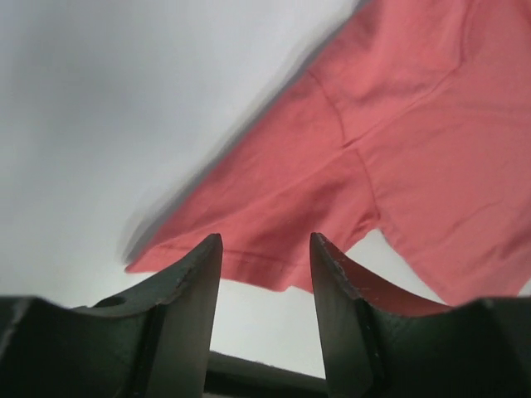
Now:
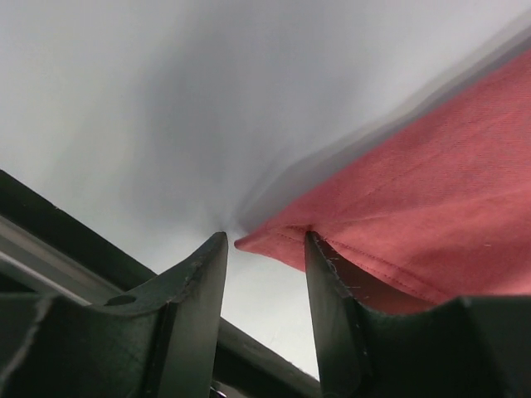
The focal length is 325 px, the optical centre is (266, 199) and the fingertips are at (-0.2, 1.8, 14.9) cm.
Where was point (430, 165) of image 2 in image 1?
[234, 186]
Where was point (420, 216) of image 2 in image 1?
[243, 216]
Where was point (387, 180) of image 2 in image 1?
[213, 201]
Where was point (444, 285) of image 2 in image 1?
[269, 254]
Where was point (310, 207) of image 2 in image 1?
[170, 231]
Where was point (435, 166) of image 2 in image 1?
[237, 186]
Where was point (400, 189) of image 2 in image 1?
[222, 204]
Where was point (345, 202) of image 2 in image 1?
[191, 221]
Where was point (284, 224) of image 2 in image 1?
[157, 246]
